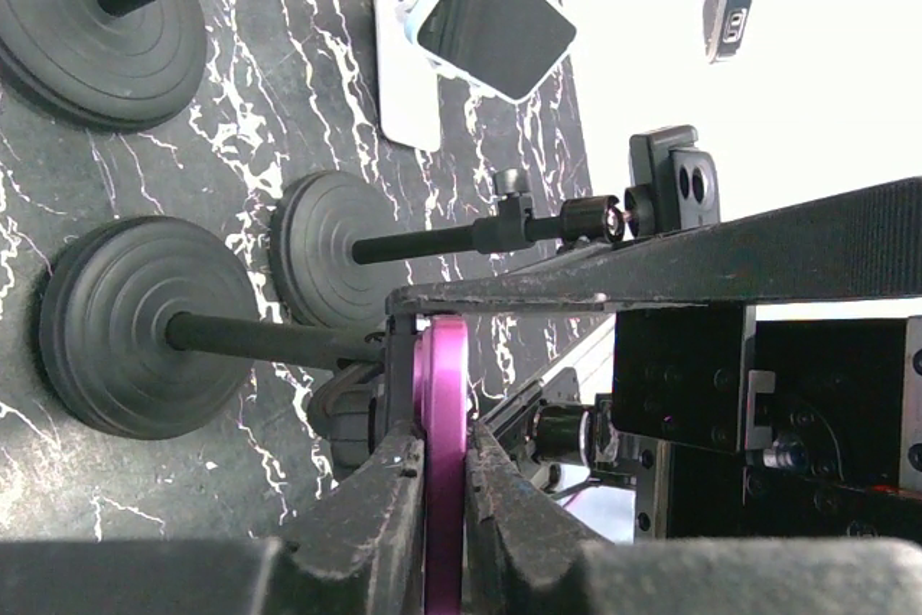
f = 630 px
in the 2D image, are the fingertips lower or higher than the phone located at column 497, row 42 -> lower
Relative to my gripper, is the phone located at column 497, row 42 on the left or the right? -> right
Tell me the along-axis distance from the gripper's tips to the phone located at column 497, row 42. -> 36.3 centimetres
